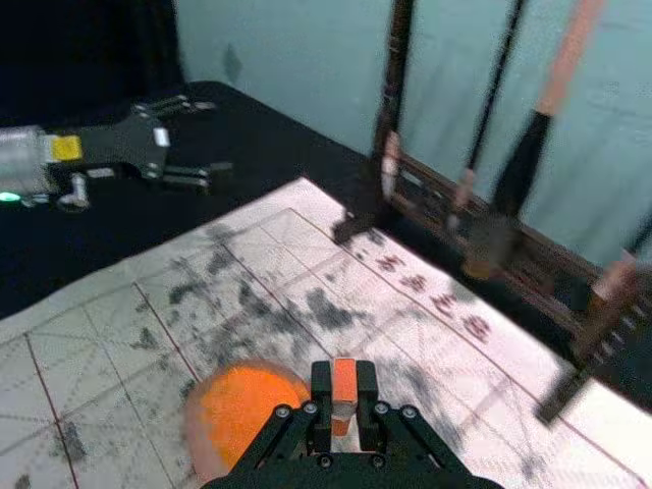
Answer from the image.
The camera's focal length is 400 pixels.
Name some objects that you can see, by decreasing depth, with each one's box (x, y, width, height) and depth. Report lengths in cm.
1. calligraphy brush: [371, 0, 44, 200], 37.5 cm
2. calligraphy brush: [464, 0, 140, 279], 29.3 cm

